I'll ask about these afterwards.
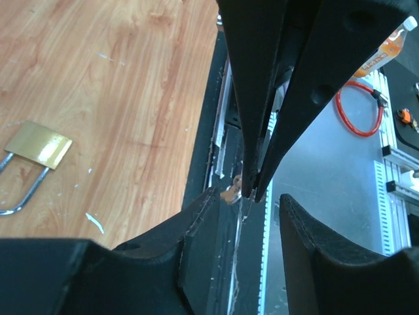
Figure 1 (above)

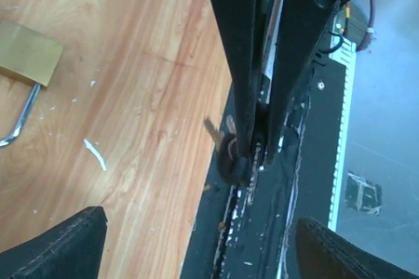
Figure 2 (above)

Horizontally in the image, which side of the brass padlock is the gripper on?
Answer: right
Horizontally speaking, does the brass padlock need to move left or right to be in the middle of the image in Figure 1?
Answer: right
